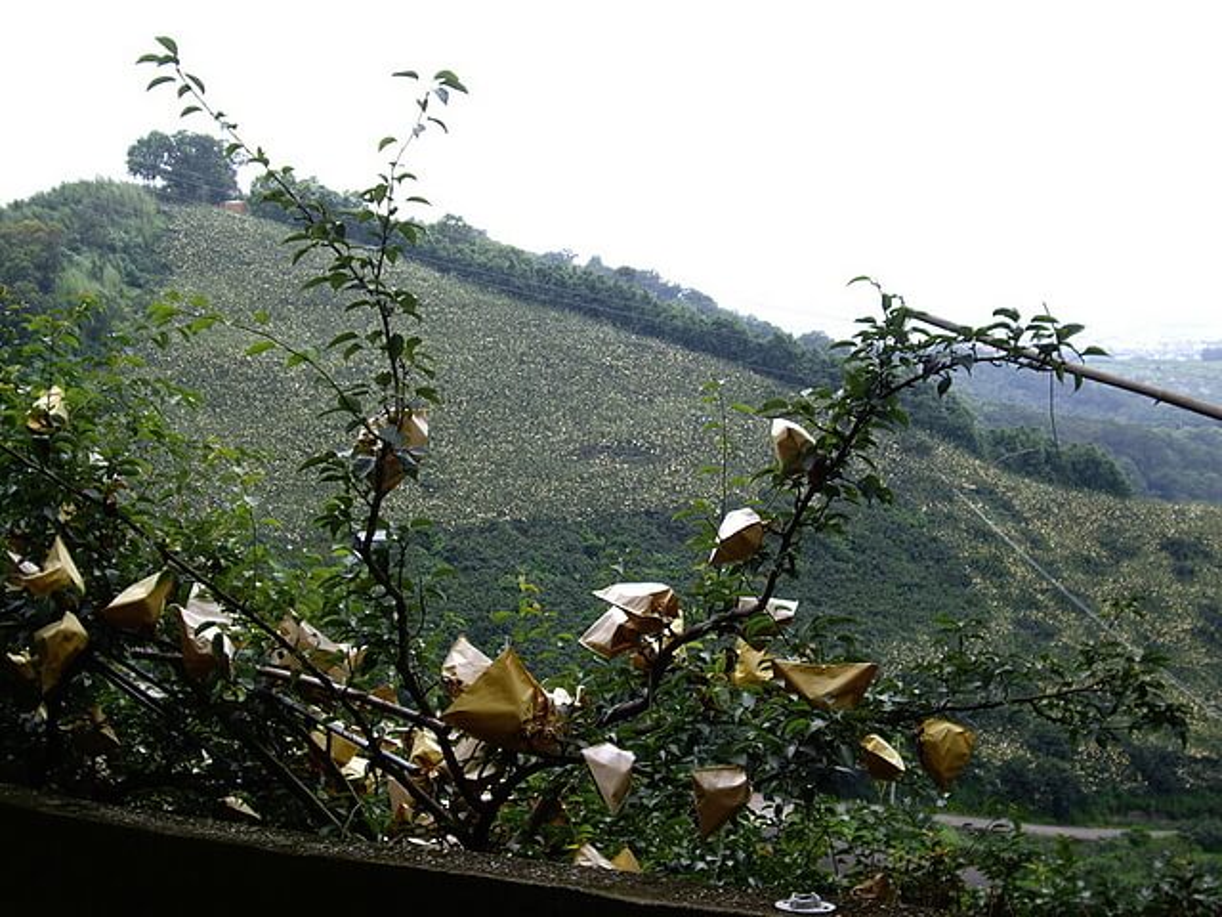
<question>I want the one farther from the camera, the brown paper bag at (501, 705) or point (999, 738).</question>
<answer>Point (999, 738).</answer>
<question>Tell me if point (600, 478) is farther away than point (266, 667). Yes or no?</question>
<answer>Yes.</answer>
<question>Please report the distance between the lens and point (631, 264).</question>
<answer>14.2ft.</answer>
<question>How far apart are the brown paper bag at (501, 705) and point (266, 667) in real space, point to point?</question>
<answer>1.6ft.</answer>
